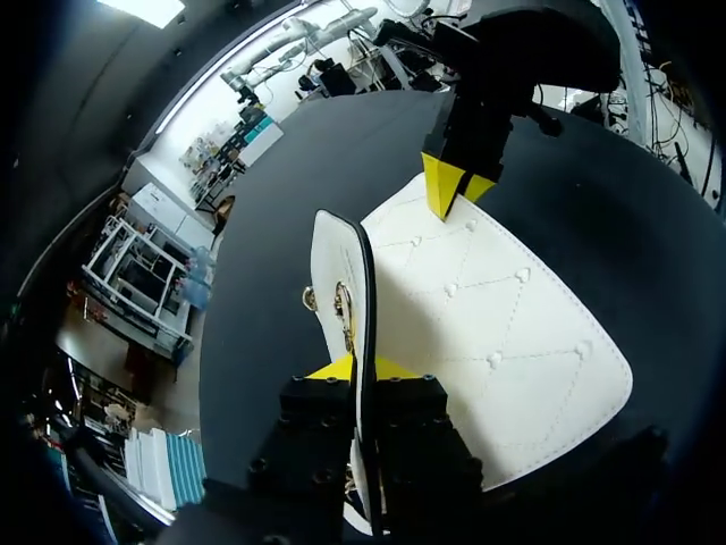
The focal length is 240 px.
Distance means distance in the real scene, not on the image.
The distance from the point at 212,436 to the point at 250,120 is 18 ft.
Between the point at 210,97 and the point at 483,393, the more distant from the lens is the point at 210,97.
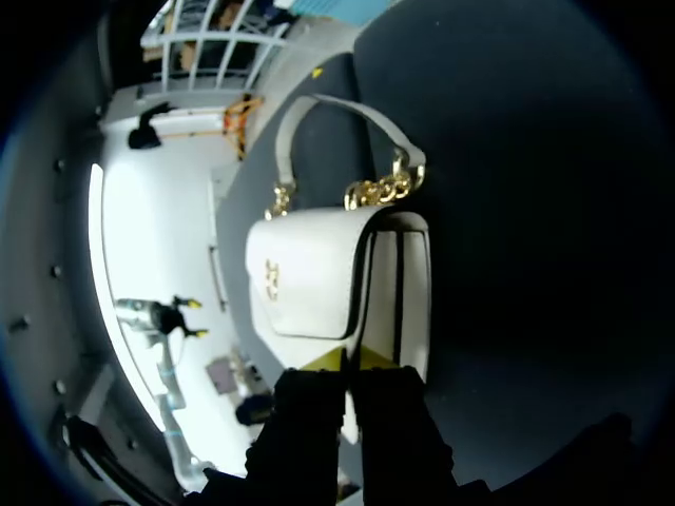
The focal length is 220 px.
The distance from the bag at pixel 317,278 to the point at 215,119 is 12 ft.
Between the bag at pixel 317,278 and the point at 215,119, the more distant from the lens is the point at 215,119.
